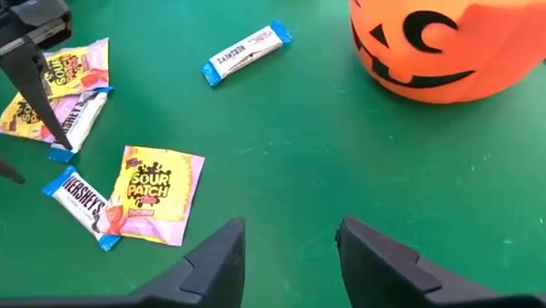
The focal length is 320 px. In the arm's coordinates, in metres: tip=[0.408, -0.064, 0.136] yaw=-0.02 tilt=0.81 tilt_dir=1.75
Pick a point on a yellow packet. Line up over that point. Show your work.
Yellow packet: at (79, 63)
Going straight down, the gripper lands at: (316, 276)
Offset right in the image ≈ -0.254 m
Offset up in the image ≈ 0.233 m
Image right, in the arm's axes = (cos(yaw), sin(yaw)) = (cos(-0.02), sin(-0.02)) = (1.000, -0.020)
Image up, in the arm's axes = (-sin(yaw), cos(yaw)) = (0.020, 1.000)
Move = offset right * image right + offset up * image up = -0.254 * (1.000, -0.020) + 0.233 * (0.020, 1.000) = (-0.249, 0.238) m
New position = tip + move = (0.408, -0.064) + (-0.249, 0.238) = (0.159, 0.174) m
Distance to move = sqrt((-0.249)^2 + 0.238^2) = 0.344 m
Already lined up (within 0.02 m)? 0.344 >= 0.02, so no
